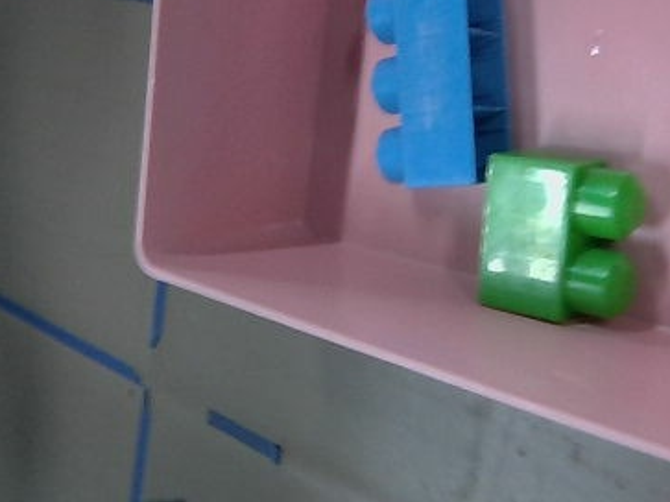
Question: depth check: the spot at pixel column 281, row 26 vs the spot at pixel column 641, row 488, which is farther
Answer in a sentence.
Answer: I'd go with the spot at pixel column 281, row 26.

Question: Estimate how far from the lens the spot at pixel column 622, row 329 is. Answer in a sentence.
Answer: That's 33.8cm.

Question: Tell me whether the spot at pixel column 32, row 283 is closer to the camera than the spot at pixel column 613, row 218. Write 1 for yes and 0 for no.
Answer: 0

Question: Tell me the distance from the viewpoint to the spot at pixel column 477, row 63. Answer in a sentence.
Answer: I'd say 35.1cm.

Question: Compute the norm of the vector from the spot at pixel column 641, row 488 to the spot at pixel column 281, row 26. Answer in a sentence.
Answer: The distance is about 26.2cm.

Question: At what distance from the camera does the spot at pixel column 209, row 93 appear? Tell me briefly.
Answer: About 39.6cm from the camera.

